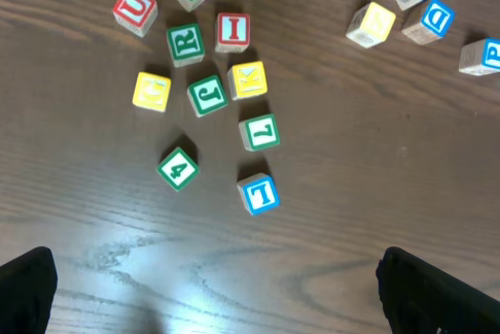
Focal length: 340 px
Loading items starting from the right side of the image, is the yellow block at pixel (151, 90) loaded before or after the cube at pixel (258, 193)?
A: before
B: after
-> B
Suppose the yellow block at pixel (151, 90) stays put and the cube at pixel (258, 193) is blown away from it. Would the cube at pixel (258, 193) drift to the right in the photo?
A: yes
B: no
-> A
If y grows downward from the top of the photo, does the cube at pixel (258, 193) have a bigger y than the yellow block at pixel (151, 90)?
A: no
B: yes
-> B
